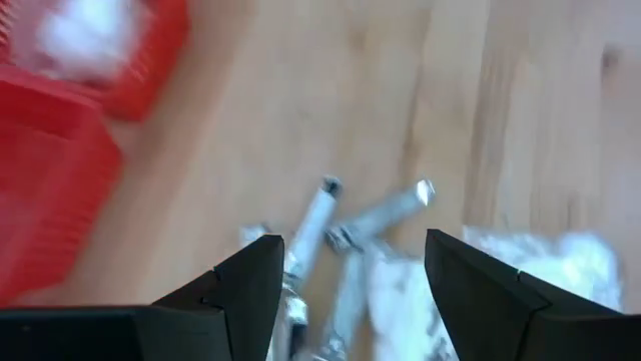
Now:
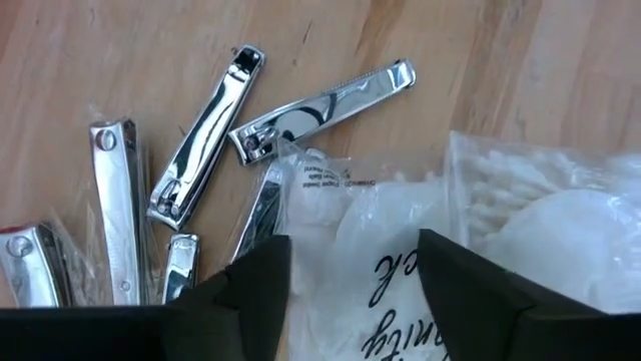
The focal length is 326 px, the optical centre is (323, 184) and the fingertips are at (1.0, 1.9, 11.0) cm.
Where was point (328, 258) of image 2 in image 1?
[399, 308]
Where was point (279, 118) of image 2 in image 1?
[357, 223]
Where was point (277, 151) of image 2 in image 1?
[357, 243]
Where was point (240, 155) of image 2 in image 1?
[333, 246]
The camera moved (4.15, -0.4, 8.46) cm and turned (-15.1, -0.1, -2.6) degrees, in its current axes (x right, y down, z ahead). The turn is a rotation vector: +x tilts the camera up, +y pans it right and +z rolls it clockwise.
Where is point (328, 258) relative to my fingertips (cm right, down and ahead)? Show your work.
In image 1: (399, 308)
Lens distortion: small
With the camera's turn undone = (399, 308) rotated by (15.1, 0.1, 2.6) degrees = (391, 220)
Disparity in x = 391 - 328 = 63 px
Pixels from centre = 391 - 323 = 68 px
Depth = (focal length · move right - pixels from centre · move ahead) / disparity = (326 · 4.15 - 68 · 8.46) / 63 = (1352.9 - 575.28) / 63 = 777.62 / 63 = 12.3 cm
Right of the camera = (x - centre x) · depth / focal length = (328 - 323) · 12.3 / 326 = 0.2 cm
Down from the camera = (y - centre y) · depth / focal length = (258 - 184) · 12.3 / 326 = 2.8 cm
From the fingertips = (right, down, depth) - fingertips = (0.2, 2.8, 12.3) - (1.0, 1.9, 11.0) = (-0.8, 0.9, 1.3) cm
Between the fingers? maybe
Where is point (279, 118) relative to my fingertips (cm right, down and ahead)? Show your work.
In image 1: (357, 223)
Lens distortion: small
With the camera's turn undone = (357, 223) rotated by (15.1, 0.1, 2.6) degrees = (358, 138)
Disparity in x = 358 - 279 = 79 px
Pixels from centre = 358 - 323 = 35 px
Depth = (focal length · move right - pixels from centre · move ahead) / disparity = (326 · 4.15 - 35 · 8.46) / 79 = (1352.9 - 296.1) / 79 = 1056.8 / 79 = 13.4 cm
Right of the camera = (x - centre x) · depth / focal length = (279 - 323) · 13.4 / 326 = -1.8 cm
Down from the camera = (y - centre y) · depth / focal length = (118 - 184) · 13.4 / 326 = -2.7 cm
From the fingertips = (right, down, depth) - fingertips = (-1.8, -2.7, 13.4) - (1.0, 1.9, 11.0) = (-2.8, -4.6, 2.4) cm
Between the fingers? no
